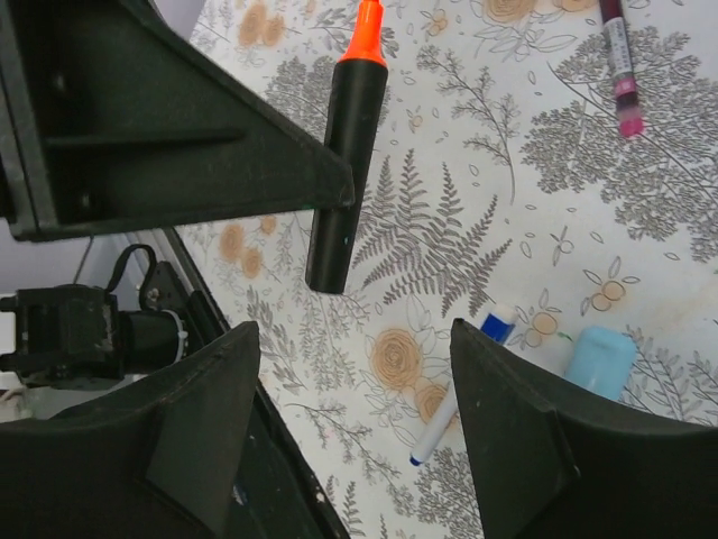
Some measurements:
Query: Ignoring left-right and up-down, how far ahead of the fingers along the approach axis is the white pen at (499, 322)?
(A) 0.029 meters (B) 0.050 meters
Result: (B) 0.050 meters
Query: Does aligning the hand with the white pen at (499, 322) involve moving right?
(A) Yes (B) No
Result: (A) Yes
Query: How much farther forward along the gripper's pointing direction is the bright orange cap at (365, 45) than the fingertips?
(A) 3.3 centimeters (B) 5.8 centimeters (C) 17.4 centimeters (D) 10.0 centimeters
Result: (B) 5.8 centimeters
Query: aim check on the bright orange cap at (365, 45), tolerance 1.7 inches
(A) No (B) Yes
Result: (A) No
